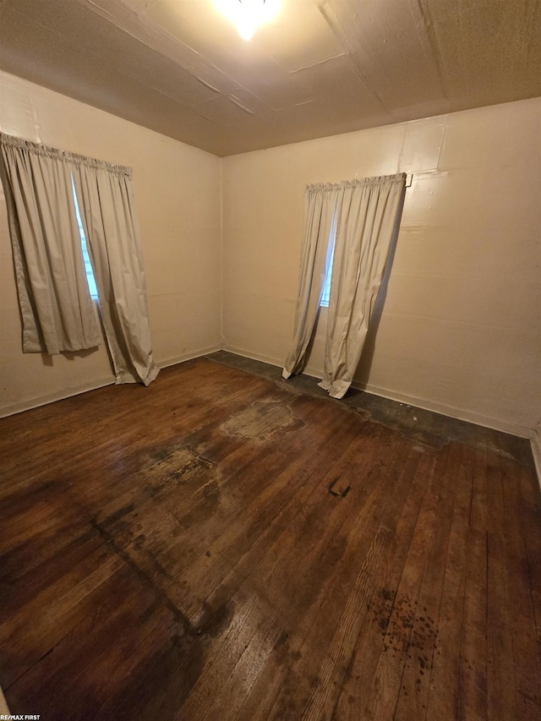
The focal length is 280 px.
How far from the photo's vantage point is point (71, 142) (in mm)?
2352

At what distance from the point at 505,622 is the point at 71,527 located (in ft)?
6.69

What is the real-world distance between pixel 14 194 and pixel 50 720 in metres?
2.92

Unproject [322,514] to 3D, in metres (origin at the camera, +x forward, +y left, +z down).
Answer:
(1.61, -0.30, 0.88)

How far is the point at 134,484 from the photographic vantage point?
5.78 ft

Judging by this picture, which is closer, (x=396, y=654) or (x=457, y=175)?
(x=396, y=654)

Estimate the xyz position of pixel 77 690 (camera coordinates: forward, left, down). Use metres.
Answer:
(0.92, 0.63, 1.08)

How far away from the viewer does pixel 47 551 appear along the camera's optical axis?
1.34 metres

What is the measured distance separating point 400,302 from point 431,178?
3.43ft

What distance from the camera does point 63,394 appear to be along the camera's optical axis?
2723 millimetres

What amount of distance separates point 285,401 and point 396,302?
148 centimetres

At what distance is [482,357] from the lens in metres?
2.47

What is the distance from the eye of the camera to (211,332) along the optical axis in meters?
4.13

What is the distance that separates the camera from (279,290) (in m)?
3.56

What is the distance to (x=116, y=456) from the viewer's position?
78.8 inches

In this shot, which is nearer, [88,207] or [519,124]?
[519,124]

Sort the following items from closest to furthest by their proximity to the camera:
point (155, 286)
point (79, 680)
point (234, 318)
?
1. point (79, 680)
2. point (155, 286)
3. point (234, 318)

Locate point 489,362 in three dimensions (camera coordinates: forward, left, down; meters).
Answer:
(2.45, -1.90, 0.01)

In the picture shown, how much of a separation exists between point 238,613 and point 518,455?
7.72ft

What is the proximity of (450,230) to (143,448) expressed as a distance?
307 cm

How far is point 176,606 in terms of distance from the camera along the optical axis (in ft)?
3.80

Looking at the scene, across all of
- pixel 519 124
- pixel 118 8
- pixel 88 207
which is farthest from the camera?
pixel 88 207

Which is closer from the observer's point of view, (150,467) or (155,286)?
(150,467)
